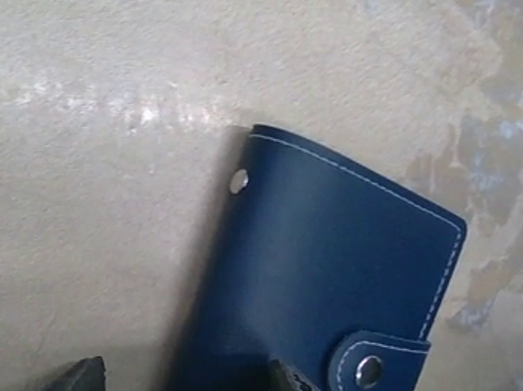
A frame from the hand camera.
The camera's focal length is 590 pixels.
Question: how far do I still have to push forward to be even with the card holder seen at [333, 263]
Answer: 1.1 inches

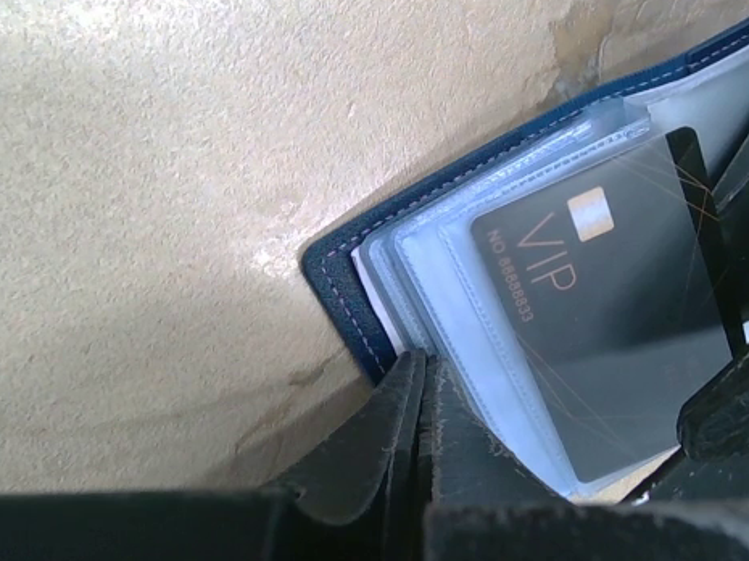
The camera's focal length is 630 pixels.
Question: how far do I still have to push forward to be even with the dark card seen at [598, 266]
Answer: 0.6 inches

